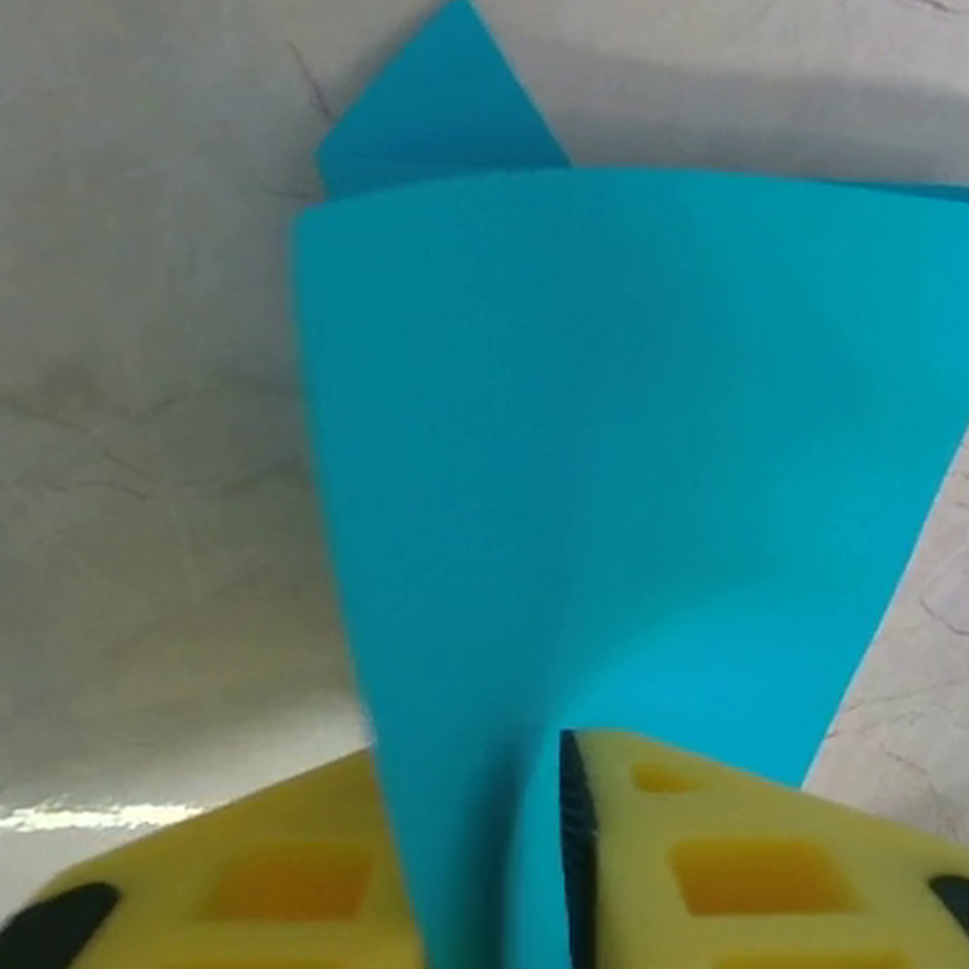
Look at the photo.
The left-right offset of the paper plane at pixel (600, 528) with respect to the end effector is 0.3 in to the right.
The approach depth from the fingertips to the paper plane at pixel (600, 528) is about 0.6 in.
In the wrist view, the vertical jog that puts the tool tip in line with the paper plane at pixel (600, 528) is 0.7 in up.
